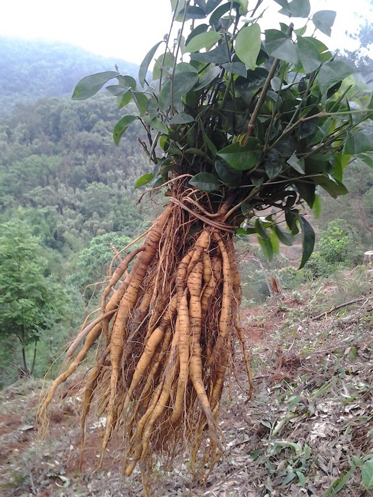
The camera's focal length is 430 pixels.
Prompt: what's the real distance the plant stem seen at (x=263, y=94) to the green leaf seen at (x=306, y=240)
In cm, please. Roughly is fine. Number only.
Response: 22

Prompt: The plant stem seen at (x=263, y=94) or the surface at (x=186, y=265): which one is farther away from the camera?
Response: surface at (x=186, y=265)

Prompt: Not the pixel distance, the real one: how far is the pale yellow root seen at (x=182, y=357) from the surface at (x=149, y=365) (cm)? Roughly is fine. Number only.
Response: 8

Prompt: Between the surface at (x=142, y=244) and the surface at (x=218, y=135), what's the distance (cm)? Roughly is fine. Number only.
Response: 23

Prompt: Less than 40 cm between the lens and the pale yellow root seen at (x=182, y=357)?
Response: Nope.

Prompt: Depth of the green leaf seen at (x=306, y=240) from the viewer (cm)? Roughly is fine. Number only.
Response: 64

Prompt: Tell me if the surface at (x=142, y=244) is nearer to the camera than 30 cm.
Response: Nope.

